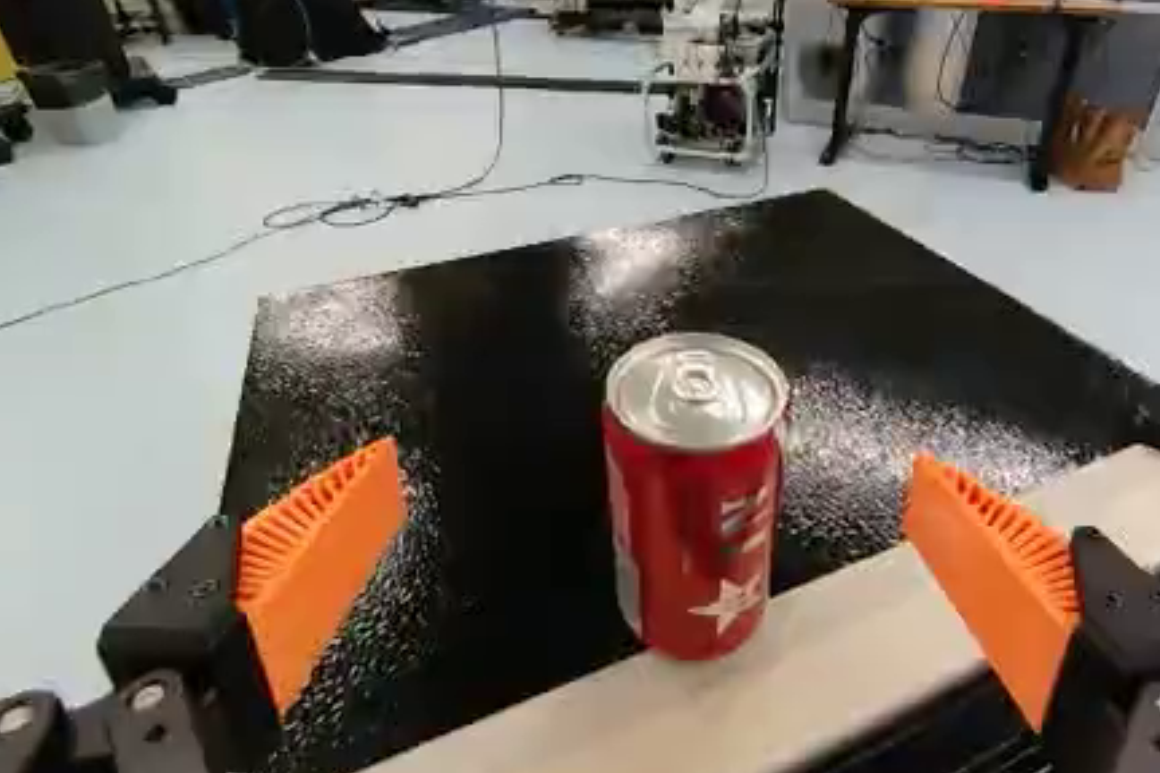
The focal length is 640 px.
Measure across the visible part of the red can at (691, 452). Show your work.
Real size ≈ 11.6 cm
Edge pixels: (674, 658), (702, 335)
Size in pixels = √((702 - 674)² + (658 - 335)²) = 324 px
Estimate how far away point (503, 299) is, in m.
0.470
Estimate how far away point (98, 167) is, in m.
2.965
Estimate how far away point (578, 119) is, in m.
3.598
